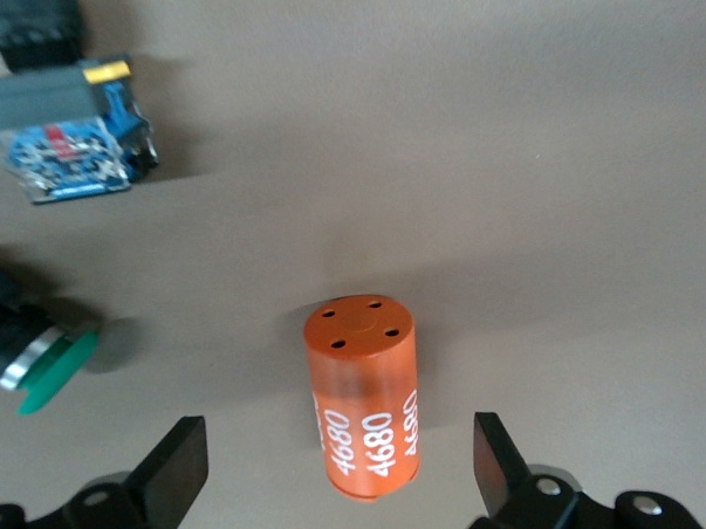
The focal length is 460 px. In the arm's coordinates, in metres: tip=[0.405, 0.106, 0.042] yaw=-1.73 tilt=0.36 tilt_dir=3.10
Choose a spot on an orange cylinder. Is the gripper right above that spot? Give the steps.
Orange cylinder: at (362, 410)
Where the gripper would land: (343, 401)
Error right in the image ~ 0.008 m
Error up in the image ~ -0.004 m
Image right, in the arm's axes = (cos(yaw), sin(yaw)) = (cos(-1.73), sin(-1.73)) = (-0.159, -0.987)
Image up, in the arm's axes = (-sin(yaw), cos(yaw)) = (0.987, -0.159)
Move = error right * image right + error up * image up = 0.008 * (-0.159, -0.987) + (-0.004) * (0.987, -0.159) = (-0.005, -0.007) m
Target = tip + move = (0.405, 0.106) + (-0.005, -0.007) = (0.400, 0.099) m
Length of the move = sqrt((-0.005)**2 + (-0.007)**2) = 0.009 m
Lined up (within 0.02 m)? 0.009 < 0.02, so yes
